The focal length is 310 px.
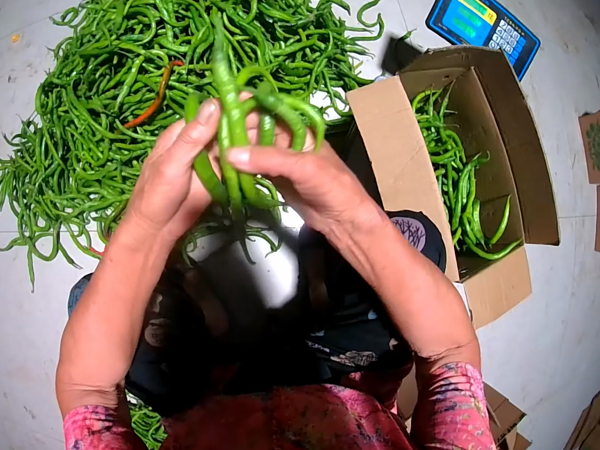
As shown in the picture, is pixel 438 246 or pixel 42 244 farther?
pixel 42 244

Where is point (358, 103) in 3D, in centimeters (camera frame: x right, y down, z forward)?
(10.0, -19.1, 46.7)

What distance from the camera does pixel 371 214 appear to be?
10.18 inches

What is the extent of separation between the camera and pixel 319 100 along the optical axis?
2.535 feet

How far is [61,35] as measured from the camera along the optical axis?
65.5 centimetres

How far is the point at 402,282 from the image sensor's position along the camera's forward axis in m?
0.28

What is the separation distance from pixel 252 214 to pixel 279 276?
0.539ft

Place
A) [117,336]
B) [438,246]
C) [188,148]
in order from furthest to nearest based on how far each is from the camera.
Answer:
[438,246], [117,336], [188,148]

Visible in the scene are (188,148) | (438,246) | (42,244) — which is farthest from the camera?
(42,244)

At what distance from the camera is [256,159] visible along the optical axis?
22.9cm

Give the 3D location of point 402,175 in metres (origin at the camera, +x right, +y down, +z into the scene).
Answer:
(0.165, -0.076, 0.471)

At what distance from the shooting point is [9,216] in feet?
2.03

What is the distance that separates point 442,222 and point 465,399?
0.938 feet

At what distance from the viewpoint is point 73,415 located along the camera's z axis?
0.21 meters

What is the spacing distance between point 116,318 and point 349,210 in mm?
232

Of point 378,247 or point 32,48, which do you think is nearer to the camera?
point 378,247

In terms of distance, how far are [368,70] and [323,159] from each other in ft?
2.31

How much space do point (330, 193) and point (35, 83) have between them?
1048mm

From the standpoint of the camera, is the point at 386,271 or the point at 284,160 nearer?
the point at 284,160

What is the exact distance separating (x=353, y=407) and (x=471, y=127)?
1.831 feet

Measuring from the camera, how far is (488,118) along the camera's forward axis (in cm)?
50.5

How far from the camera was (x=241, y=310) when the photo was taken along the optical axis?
0.71m

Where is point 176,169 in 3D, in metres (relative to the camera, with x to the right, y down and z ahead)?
(-0.091, -0.042, 0.216)
